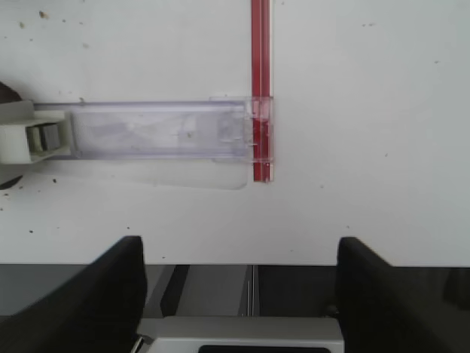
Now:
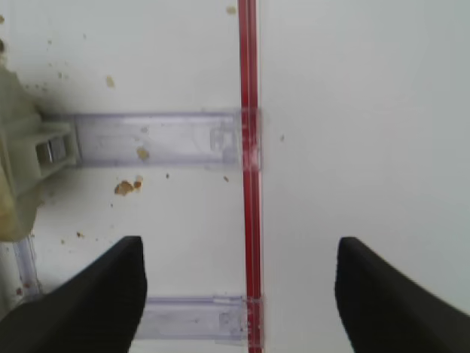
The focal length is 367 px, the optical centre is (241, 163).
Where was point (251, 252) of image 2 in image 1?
[259, 36]
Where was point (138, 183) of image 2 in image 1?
out of view
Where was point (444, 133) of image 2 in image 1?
out of view
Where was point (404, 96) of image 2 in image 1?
out of view
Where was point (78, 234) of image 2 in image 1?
[41, 15]
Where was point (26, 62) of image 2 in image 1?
out of view
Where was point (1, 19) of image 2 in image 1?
out of view
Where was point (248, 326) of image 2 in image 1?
[253, 144]
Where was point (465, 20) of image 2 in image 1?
out of view
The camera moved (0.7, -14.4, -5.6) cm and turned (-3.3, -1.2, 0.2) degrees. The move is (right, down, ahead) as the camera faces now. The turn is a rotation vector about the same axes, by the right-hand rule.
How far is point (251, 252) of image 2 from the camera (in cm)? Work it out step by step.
In image 1: (259, 36)
Lens distortion: small
With the camera's turn undone = (259, 36) rotated by (3.3, 1.2, -0.2) degrees = (267, 12)
Shift in y = 12 - 252 = -240 px
Pixels from centre = 12 - 163 = -151 px
Depth = (focal length · move down - pixels from centre · move ahead) / shift = (367 · (-14.4) - (-151) · (-5.6)) / (-240) = (-5284.8 - 845.6) / (-240) = -6130.4 / (-240) = 25.5 cm
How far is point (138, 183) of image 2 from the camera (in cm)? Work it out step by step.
In image 1: out of view, so can't triangulate
Estimated depth ≈ 24.6 cm
